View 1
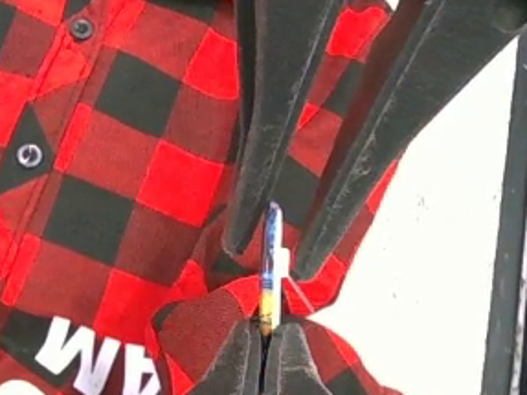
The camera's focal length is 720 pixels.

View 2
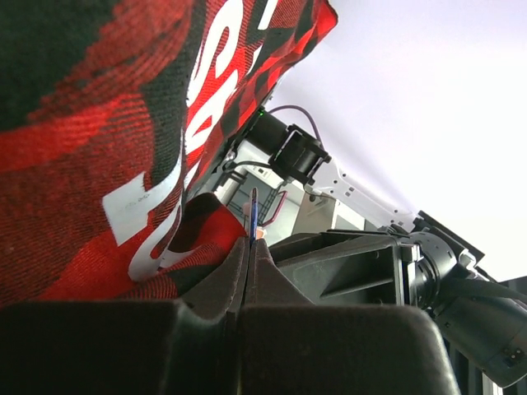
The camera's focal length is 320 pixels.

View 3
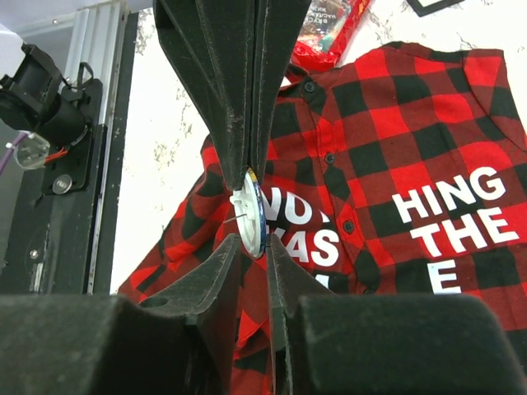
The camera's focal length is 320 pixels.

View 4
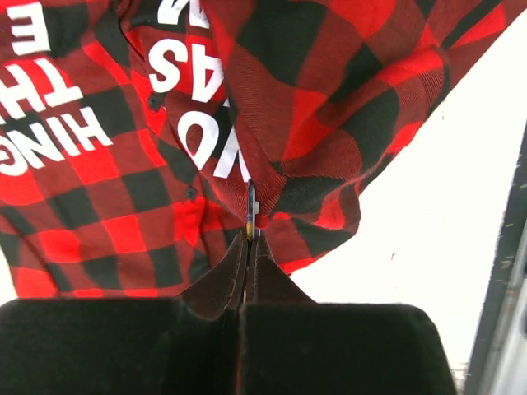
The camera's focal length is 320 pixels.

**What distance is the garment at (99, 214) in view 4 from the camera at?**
30 centimeters

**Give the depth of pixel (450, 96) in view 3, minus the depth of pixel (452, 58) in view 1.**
24 centimeters

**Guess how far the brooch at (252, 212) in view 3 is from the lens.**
13 centimeters

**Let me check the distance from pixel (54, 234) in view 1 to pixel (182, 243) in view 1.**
7 centimeters

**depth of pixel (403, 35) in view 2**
65 centimeters

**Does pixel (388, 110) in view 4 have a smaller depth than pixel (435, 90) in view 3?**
yes

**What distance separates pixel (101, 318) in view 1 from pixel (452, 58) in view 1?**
27 centimeters

